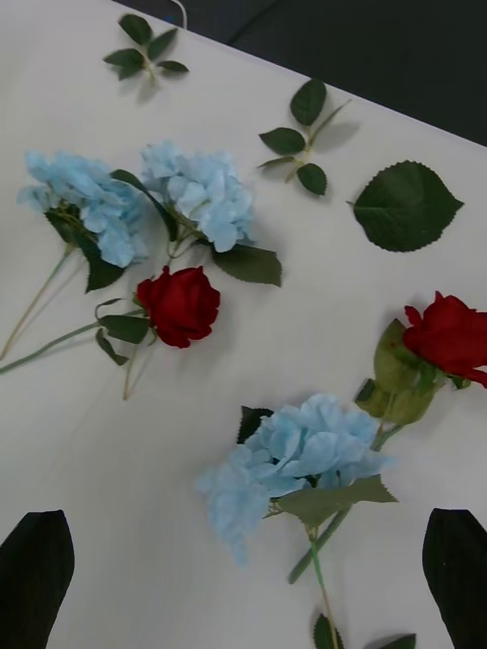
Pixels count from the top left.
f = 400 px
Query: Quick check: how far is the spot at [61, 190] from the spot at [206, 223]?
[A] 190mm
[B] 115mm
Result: [A]
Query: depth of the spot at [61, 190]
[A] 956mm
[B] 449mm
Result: [B]
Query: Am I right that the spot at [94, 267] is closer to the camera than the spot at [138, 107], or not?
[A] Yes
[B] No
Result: [A]
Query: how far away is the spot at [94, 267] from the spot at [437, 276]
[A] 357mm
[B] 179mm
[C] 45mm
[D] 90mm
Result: [A]
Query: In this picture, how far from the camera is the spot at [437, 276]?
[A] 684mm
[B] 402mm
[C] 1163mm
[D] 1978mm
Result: [B]
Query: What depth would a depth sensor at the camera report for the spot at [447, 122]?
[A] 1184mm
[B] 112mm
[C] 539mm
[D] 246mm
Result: [A]
